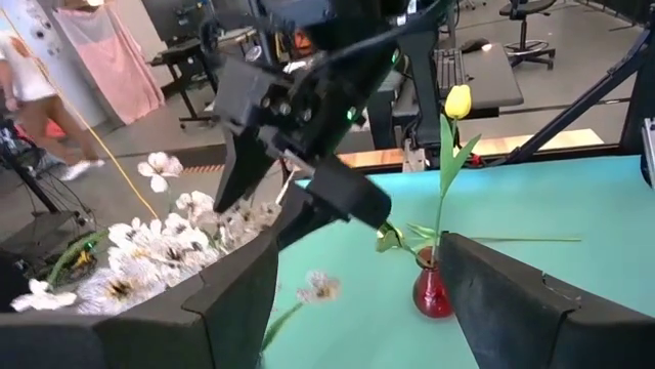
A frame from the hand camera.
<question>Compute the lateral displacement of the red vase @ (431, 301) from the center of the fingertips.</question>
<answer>Approximately 5.2 in to the right.</answer>
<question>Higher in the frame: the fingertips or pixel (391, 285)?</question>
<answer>In the frame, the fingertips appear higher than pixel (391, 285).</answer>
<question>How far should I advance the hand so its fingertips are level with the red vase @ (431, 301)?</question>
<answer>Something like 11.4 in.</answer>
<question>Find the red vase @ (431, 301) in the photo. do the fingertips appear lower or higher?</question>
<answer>In the photo, the fingertips appear higher than the red vase @ (431, 301).</answer>
